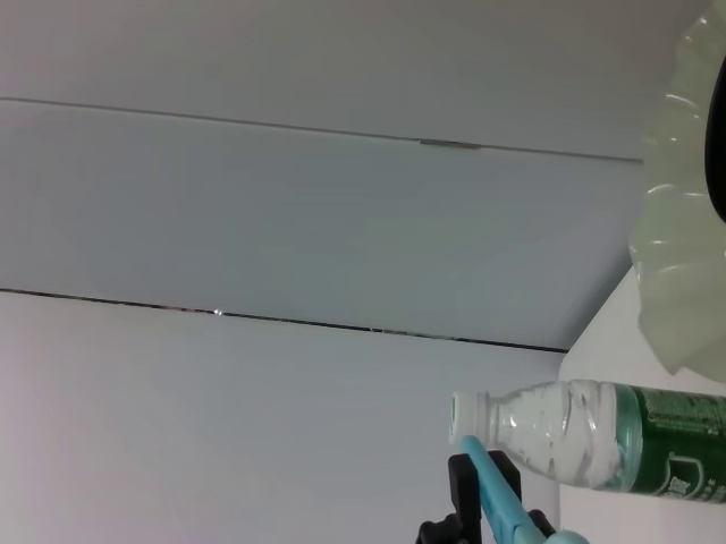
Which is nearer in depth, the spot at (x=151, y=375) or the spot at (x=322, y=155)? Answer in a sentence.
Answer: That would be the spot at (x=322, y=155).
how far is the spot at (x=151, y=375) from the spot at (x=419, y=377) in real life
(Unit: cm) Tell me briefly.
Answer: 34 cm or so.
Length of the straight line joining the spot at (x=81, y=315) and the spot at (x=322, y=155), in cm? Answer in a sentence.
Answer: That's roughly 49 cm.
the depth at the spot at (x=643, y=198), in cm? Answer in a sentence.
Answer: Its depth is about 48 cm.
